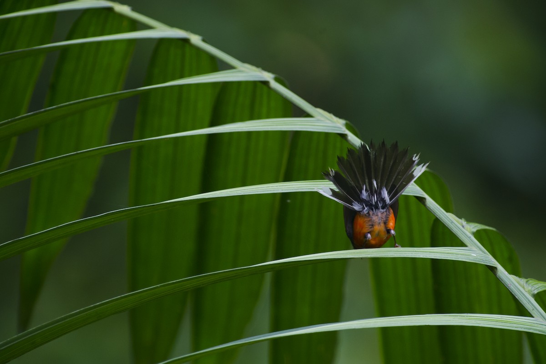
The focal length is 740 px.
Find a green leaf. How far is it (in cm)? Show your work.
Position in the image: (68, 138)
Opposite edges: (21, 326), (108, 11)
Size in the image = √((108 - 21)² + (326 - 11)²) = 327 px
Physical size ≈ 29.0 cm
Depth = focal length × physical size / size in the image = 740 × 29.0 / 327 = 65.6 cm
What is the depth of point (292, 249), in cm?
60.4
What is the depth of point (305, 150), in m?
0.612
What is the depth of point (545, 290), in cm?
49.3
